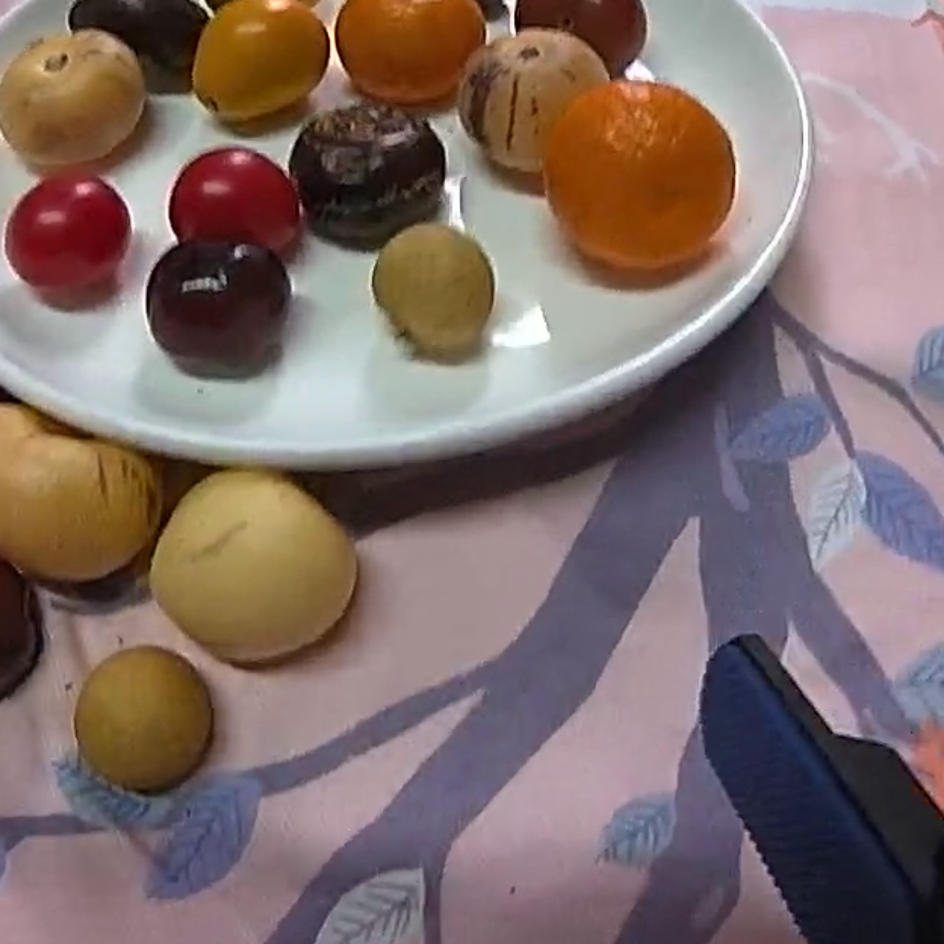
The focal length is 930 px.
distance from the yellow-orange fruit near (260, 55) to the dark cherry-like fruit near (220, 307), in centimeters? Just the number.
9.4

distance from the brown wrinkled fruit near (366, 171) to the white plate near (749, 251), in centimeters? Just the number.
9.5

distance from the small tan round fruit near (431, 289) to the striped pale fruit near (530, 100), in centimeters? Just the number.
6.2

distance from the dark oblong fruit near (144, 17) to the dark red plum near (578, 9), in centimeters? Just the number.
13.3

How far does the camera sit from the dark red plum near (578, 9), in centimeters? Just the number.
25.2

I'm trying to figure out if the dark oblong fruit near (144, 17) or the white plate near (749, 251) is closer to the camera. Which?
white plate

